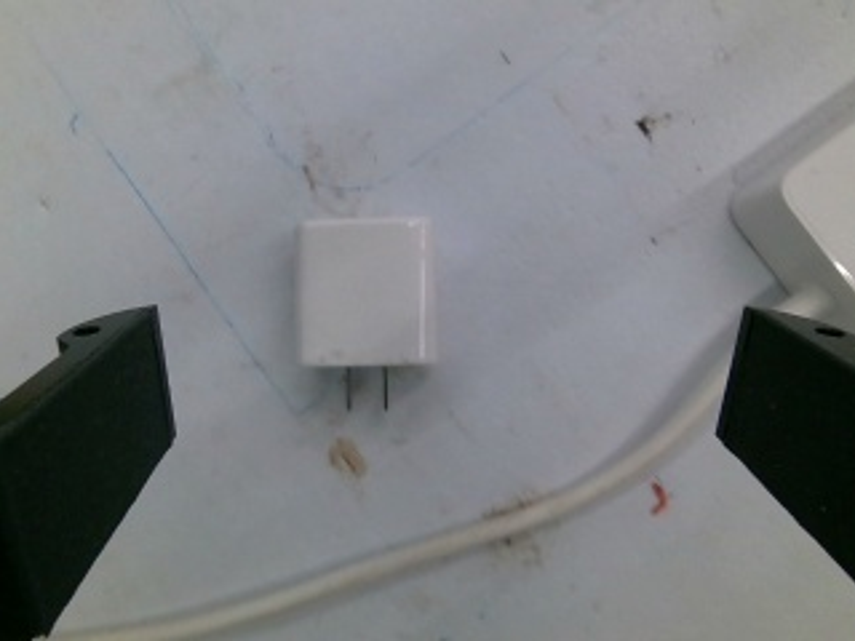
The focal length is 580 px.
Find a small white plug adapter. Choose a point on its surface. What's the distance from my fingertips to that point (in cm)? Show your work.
Where the fingertips would meet: at (442, 359), depth ≈ 11.4 cm
Small white plug adapter: at (364, 292), depth ≈ 18.9 cm
Forward = object depth - fingertip depth = 18.9 - 11.4 = 7.5 cm
Right of the fingertips ≈ -1.9 cm
Down from the fingertips ≈ -1.7 cm
Straight-line distance = √(forward² + right² + down²) = √(7.5² + (-1.9)² + (-1.7)²) = 7.9 cm
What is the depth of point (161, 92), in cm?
22.4
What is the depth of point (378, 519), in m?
0.21
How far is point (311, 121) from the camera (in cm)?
22.1
